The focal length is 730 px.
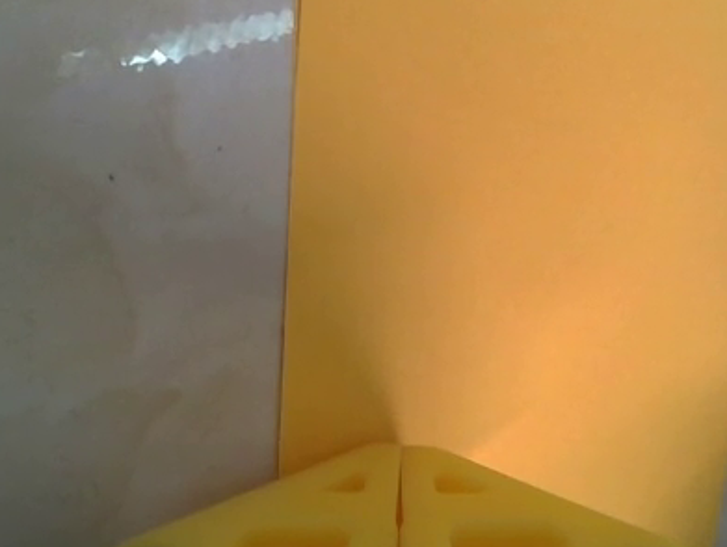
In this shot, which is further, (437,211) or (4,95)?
(437,211)

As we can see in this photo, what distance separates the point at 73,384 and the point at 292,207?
0.090ft

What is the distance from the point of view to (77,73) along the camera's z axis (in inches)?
2.51

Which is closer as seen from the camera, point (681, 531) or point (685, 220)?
point (685, 220)

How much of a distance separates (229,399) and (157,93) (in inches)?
1.32

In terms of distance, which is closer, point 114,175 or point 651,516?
point 114,175

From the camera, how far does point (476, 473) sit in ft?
0.270

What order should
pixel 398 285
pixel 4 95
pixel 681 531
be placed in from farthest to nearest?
pixel 681 531
pixel 398 285
pixel 4 95

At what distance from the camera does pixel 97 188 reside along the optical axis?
0.221 ft

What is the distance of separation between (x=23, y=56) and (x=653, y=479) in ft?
0.400

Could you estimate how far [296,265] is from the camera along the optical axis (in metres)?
0.081

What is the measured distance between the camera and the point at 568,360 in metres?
0.111

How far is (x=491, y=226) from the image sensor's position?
9.5cm

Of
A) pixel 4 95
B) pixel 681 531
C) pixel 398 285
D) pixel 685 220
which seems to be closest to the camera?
pixel 4 95

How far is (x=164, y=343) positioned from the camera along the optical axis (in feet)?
0.247

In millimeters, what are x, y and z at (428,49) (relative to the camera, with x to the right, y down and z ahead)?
(7, -26, 82)

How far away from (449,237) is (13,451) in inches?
2.06

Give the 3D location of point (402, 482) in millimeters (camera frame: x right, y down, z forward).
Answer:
(4, 22, 80)

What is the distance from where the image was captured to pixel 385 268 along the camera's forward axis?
88mm

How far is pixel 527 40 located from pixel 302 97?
3.2 centimetres

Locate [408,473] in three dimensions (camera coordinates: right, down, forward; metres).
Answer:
(0.005, 0.022, 0.082)

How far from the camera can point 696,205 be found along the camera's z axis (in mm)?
118
